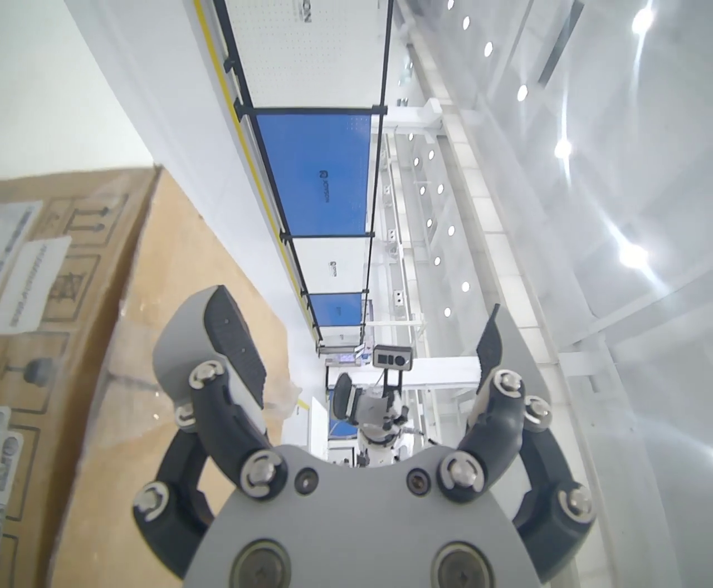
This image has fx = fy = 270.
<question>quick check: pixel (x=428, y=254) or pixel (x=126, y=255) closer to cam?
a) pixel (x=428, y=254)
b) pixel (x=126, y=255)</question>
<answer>b) pixel (x=126, y=255)</answer>
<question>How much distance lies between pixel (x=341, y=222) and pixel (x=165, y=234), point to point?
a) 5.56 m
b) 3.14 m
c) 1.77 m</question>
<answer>b) 3.14 m</answer>
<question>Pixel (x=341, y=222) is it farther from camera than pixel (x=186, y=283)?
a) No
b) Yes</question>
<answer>b) Yes</answer>
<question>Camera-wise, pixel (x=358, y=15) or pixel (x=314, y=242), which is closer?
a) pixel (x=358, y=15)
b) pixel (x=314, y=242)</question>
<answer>a) pixel (x=358, y=15)</answer>
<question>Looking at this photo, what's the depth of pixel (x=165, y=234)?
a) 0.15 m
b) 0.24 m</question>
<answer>a) 0.15 m</answer>
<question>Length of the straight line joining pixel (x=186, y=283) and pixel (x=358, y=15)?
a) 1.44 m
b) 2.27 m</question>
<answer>b) 2.27 m</answer>
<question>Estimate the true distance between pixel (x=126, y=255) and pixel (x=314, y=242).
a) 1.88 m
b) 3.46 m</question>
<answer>b) 3.46 m</answer>
